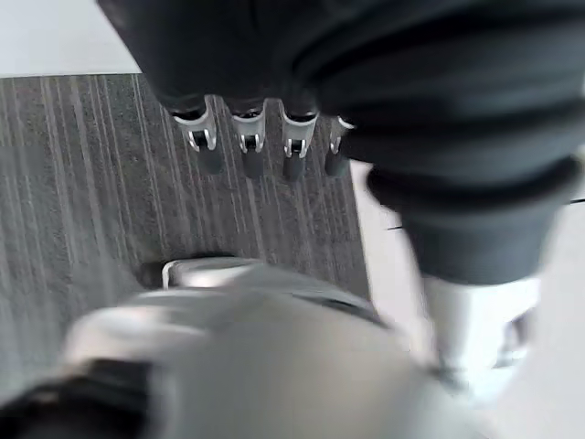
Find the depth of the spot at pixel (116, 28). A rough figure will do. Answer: Approximately 7cm.
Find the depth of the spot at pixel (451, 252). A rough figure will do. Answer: Approximately 7cm.
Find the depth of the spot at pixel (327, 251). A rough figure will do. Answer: Approximately 71cm.
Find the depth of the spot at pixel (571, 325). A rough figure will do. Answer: Approximately 35cm.
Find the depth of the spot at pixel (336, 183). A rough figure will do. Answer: Approximately 72cm.
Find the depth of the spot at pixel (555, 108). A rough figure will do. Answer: Approximately 4cm.
